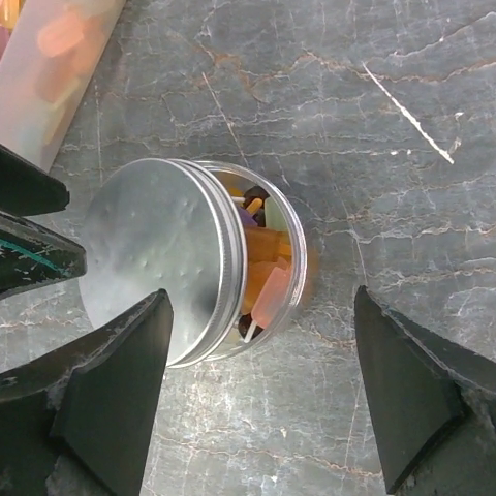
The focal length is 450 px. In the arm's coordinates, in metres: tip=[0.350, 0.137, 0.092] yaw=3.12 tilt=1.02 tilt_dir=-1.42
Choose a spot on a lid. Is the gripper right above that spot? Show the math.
Lid: at (160, 242)
Going straight down, the gripper lands at: (296, 299)
Error right in the image: about -0.040 m
Error up in the image: about 0.021 m
Image right, in the arm's axes = (cos(yaw), sin(yaw)) = (cos(3.12), sin(3.12)) = (-1.000, 0.022)
Image up, in the arm's axes = (-sin(yaw), cos(yaw)) = (-0.022, -1.000)
Move = error right * image right + error up * image up = -0.040 * (-1.000, 0.022) + 0.021 * (-0.022, -1.000) = (0.040, -0.022) m
New position = tip + move = (0.350, 0.137) + (0.040, -0.022) = (0.390, 0.115) m
Length of the move = sqrt(0.040^2 + (-0.022)^2) = 0.046 m
Lined up (within 0.02 m)? 0.046 >= 0.02, so no
